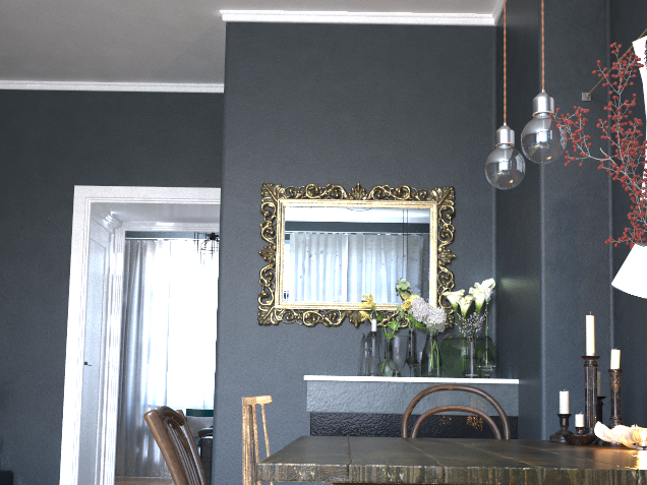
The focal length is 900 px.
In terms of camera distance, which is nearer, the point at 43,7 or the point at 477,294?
the point at 477,294

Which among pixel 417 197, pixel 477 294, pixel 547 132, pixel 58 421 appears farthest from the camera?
pixel 58 421

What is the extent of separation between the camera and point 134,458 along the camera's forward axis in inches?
404

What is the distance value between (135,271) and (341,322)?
6370mm

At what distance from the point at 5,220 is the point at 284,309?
239cm

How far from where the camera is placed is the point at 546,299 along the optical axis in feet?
12.2

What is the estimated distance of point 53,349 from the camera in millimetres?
5961

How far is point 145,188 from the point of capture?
240 inches

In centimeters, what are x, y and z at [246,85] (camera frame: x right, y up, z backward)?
(-42, 86, -506)

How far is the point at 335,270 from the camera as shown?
4.84m

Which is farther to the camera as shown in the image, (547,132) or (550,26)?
(550,26)

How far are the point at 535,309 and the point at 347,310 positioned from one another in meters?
1.26

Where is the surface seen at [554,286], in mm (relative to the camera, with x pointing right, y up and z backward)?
(959, -181, -3716)

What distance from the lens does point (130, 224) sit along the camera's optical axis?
23.1 ft

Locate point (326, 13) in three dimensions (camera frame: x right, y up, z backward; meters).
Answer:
(0.02, 1.26, -5.10)

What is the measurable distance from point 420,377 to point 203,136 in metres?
2.76

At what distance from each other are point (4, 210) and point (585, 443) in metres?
4.63

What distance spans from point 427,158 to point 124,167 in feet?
7.42

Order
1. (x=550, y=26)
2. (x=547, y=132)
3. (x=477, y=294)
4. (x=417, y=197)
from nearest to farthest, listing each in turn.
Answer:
(x=547, y=132) < (x=550, y=26) < (x=477, y=294) < (x=417, y=197)

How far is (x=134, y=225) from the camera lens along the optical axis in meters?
7.04

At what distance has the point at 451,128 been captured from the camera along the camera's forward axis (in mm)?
4991

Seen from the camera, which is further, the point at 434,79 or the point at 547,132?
the point at 434,79

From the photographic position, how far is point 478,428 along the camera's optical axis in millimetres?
4119
